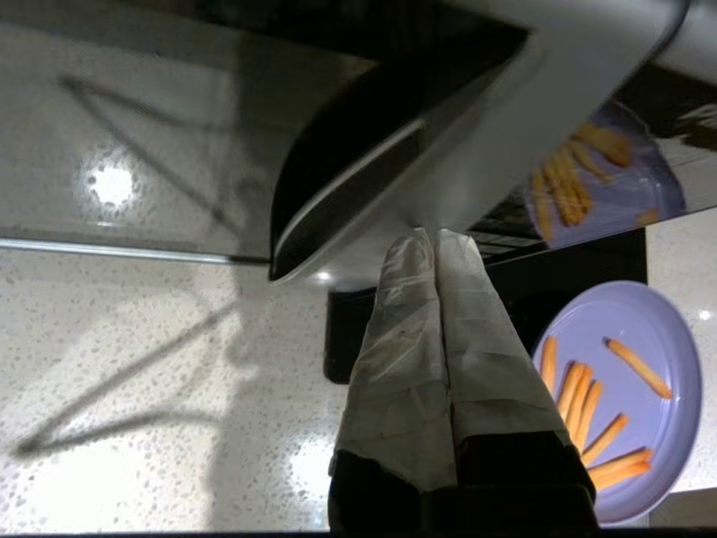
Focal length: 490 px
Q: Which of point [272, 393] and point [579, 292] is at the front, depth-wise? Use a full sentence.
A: Measured from the camera, the closer of point [272, 393] and point [579, 292] is point [272, 393].
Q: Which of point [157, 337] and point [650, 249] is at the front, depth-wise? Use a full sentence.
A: Measured from the camera, the closer of point [157, 337] and point [650, 249] is point [157, 337].
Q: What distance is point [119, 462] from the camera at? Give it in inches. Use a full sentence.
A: In camera coordinates, point [119, 462] has a depth of 11 inches.
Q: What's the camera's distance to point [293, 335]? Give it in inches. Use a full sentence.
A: Point [293, 335] has a depth from the camera of 13 inches.
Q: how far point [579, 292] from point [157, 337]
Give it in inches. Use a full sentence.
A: The estimated distance from point [157, 337] to point [579, 292] is 13 inches.
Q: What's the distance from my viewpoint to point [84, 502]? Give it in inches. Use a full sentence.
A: From the lens, point [84, 502] is about 11 inches away.
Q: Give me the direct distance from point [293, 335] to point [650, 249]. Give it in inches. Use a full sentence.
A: The distance of point [293, 335] from point [650, 249] is about 14 inches.
